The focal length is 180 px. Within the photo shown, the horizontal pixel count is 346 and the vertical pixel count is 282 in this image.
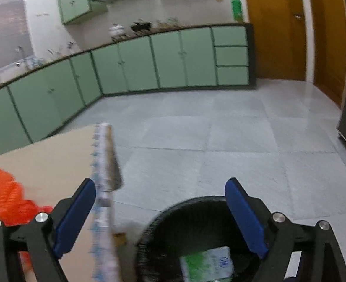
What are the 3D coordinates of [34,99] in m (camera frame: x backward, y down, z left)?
(-1.394, -0.405, 1.387)

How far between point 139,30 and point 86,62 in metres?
0.824

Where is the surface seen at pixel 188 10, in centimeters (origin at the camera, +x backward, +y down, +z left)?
(-194.3, -171.8, -23.3)

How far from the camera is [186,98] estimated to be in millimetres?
1921

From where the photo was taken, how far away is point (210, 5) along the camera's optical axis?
6.033 feet

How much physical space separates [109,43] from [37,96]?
113.3 cm

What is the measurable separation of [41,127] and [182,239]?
1.775 m

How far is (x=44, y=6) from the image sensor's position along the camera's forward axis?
61.54 inches

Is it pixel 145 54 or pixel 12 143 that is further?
pixel 145 54

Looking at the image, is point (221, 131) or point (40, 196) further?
point (221, 131)

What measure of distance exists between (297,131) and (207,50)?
1.248 m

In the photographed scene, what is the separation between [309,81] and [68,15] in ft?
12.073

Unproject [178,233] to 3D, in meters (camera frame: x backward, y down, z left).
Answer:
(-0.496, 0.278, -0.018)

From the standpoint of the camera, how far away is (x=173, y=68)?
200.0 centimetres

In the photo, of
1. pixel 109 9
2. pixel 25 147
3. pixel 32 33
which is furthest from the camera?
pixel 109 9

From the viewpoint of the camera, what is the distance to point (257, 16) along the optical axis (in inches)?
69.24

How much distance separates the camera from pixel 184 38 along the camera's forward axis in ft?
5.756

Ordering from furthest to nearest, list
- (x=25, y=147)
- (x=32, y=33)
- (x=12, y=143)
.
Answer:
(x=32, y=33) > (x=12, y=143) > (x=25, y=147)

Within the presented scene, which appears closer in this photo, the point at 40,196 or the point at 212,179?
the point at 40,196

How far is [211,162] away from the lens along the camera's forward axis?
3.387 ft

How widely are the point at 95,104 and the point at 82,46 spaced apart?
1.184m

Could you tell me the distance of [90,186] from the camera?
3.99 inches

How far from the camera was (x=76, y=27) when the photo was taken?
7.460ft
